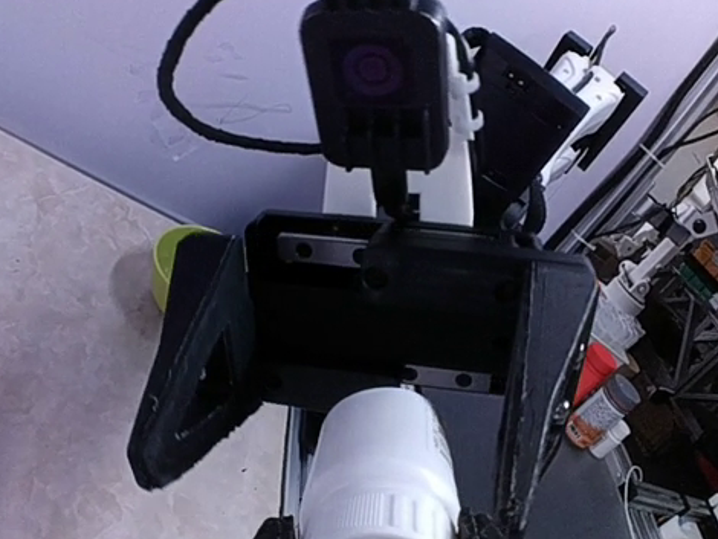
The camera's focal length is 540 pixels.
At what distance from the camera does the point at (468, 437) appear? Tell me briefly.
The distance between the lens and the point at (468, 437) is 574 millimetres.
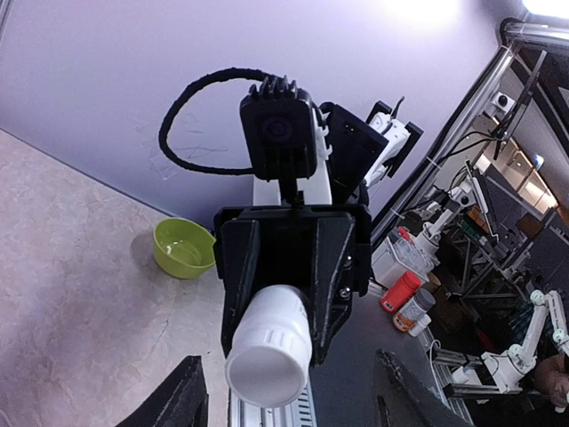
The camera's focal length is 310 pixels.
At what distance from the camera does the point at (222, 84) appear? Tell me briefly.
The distance between the lens and the point at (222, 84) is 552 millimetres.
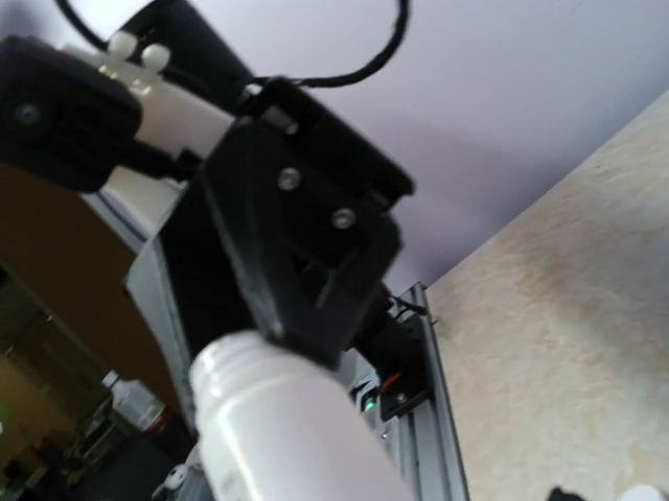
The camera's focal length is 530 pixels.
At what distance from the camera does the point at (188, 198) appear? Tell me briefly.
The distance between the lens and the point at (188, 198) is 160 millimetres.
